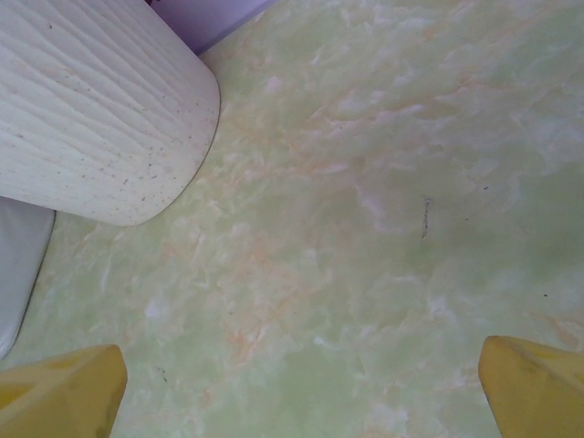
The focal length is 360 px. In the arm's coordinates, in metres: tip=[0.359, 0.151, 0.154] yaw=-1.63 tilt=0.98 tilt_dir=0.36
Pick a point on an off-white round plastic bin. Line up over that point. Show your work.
Off-white round plastic bin: at (110, 102)
Going straight down, the gripper lands at: (431, 368)
Error right in the picture ≈ -0.176 m
Error up in the picture ≈ 0.191 m
Picture right, in the arm's axes = (cos(yaw), sin(yaw)) = (cos(-1.63), sin(-1.63)) = (-0.059, -0.998)
Picture up, in the arm's axes = (-sin(yaw), cos(yaw)) = (0.998, -0.059)
Move = error right × picture right + error up × picture up = -0.176 × (-0.059, -0.998) + 0.191 × (0.998, -0.059) = (0.201, 0.164) m
Target = tip + move = (0.359, 0.151) + (0.201, 0.164) = (0.560, 0.315) m
Distance to move = √(0.201² + 0.164²) = 0.259 m
Lined up before the move (within 0.02 m)? 0.259 ≥ 0.02, so no
